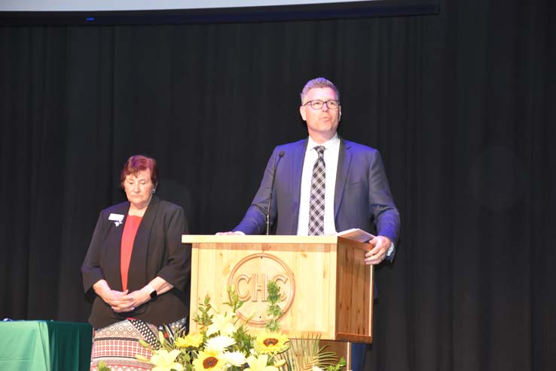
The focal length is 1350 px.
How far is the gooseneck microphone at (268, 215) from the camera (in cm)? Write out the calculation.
Edge pixels: (280, 152), (267, 235)
Physical size across the line of sight ≈ 38.9 cm
Apparent size = √((280 - 267)² + (235 - 152)²) = 84 px
Distance = focal length × physical size / apparent size = 1350 × 38.9 / 84 = 625.2 cm
